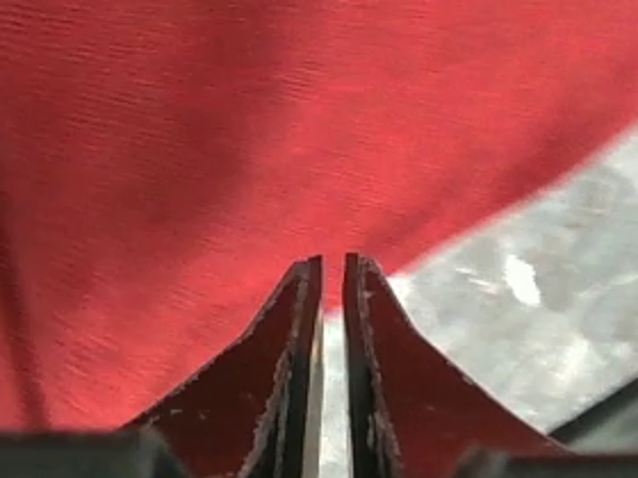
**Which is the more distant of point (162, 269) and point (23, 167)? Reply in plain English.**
Probably point (162, 269).

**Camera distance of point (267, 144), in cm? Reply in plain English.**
18.1 cm, roughly.

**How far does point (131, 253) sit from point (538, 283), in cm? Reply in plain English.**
~16.3 cm

